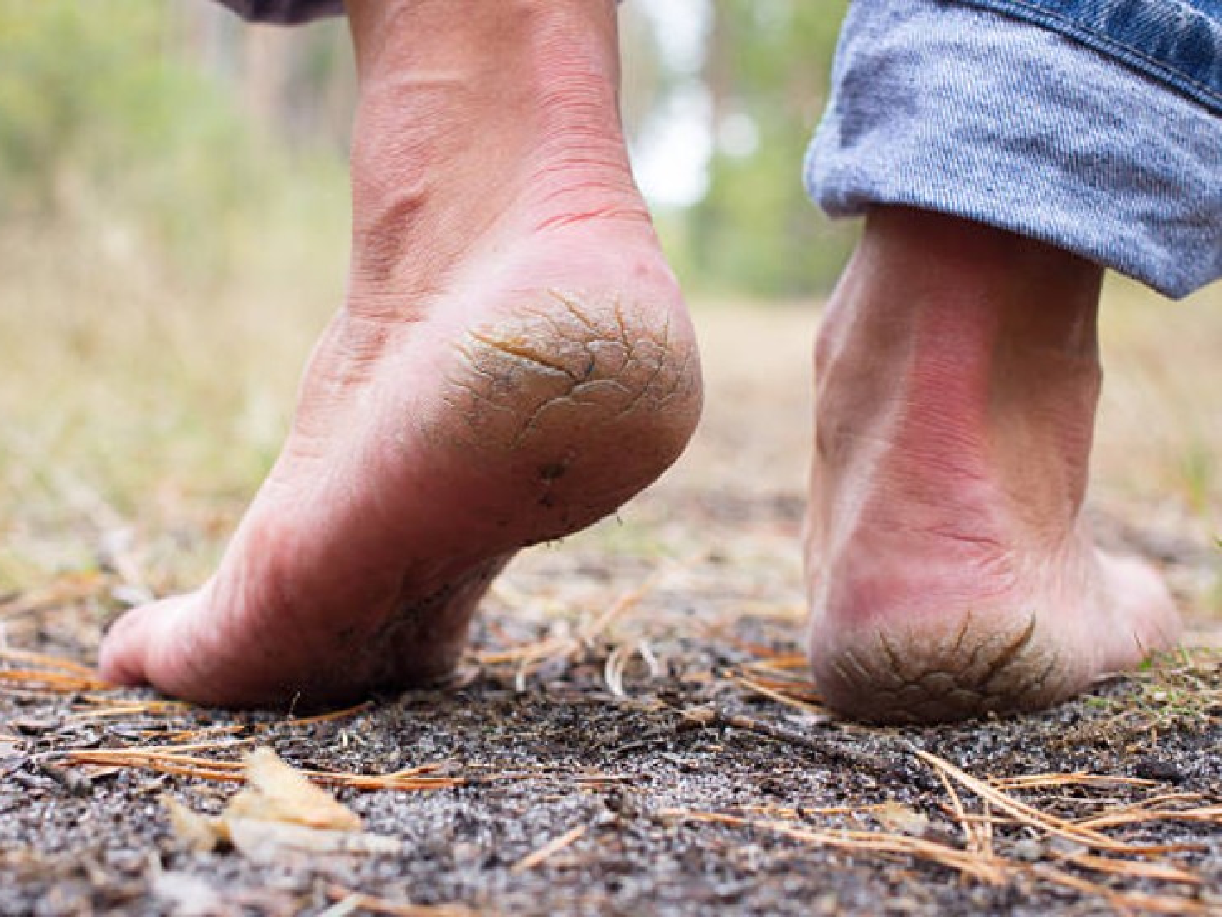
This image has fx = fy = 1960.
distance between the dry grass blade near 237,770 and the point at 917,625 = 182 millimetres
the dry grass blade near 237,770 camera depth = 453 millimetres
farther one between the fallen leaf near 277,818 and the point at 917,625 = The point at 917,625
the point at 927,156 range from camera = 503 millimetres
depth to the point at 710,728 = 505 millimetres
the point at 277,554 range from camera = 498 millimetres
